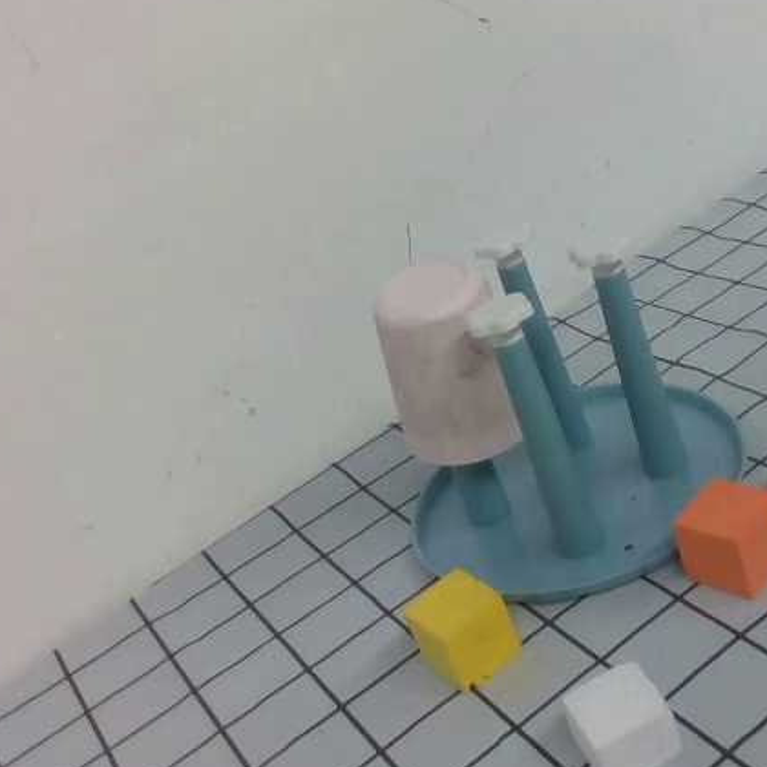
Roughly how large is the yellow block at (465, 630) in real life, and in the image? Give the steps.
Real span ≈ 4.8 cm
Edge pixels: (431, 588), (496, 669)
Span in the image = √((496 − 431)² + (669 − 588)²) = 104 px
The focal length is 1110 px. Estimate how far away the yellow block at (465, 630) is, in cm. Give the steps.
Distance = focal length × real span / span in the image = 1110 × 4.8 / 104 = 51.2 cm
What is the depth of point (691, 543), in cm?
50.6
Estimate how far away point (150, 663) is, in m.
0.622
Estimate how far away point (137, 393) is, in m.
0.664
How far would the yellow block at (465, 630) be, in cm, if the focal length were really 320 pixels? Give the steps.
Distance = focal length × real span / span in the image = 320 × 4.8 / 104 = 14.8 cm
